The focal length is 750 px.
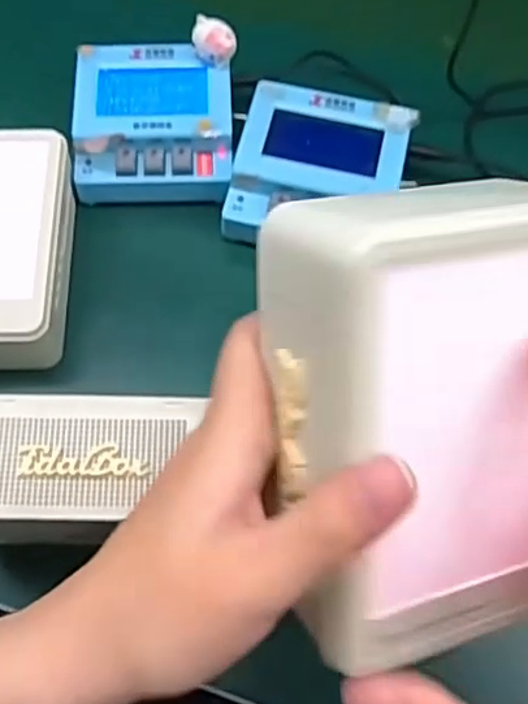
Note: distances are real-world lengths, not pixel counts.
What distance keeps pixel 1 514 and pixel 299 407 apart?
157 mm

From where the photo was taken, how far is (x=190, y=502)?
21.5 centimetres

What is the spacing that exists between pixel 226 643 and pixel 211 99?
359 mm

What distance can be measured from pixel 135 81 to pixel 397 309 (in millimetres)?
341

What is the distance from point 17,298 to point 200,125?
15.9 cm

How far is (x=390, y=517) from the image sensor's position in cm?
19.0

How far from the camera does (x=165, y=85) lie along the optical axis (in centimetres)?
47.3

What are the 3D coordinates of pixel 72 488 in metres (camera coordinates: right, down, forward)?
(-0.082, 0.057, 0.315)

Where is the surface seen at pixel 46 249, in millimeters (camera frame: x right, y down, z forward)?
(-125, -59, 414)

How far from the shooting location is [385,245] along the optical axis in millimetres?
189

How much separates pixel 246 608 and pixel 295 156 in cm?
31.8

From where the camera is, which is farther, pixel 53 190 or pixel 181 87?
pixel 181 87

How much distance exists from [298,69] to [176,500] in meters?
0.398

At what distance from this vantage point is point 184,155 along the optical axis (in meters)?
0.464

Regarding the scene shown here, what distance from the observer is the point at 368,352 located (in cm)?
19.7

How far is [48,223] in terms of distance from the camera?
1.379ft

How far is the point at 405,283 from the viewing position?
0.645 ft

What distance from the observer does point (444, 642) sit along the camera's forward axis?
247 mm

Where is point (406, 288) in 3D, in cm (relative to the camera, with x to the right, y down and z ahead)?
(3.6, -1.7, 19.7)
